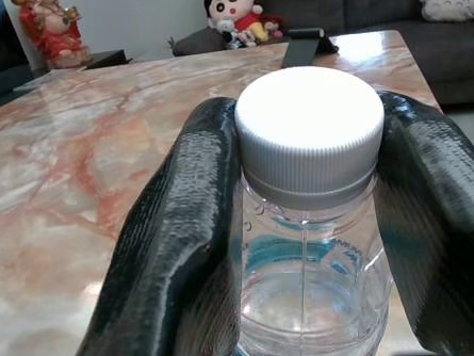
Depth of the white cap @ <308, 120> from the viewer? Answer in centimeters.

7.9 centimeters

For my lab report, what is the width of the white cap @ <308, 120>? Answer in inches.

1.0 inches

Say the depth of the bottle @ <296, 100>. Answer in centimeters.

8.5 centimeters

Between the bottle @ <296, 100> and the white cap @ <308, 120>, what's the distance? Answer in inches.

0.3 inches

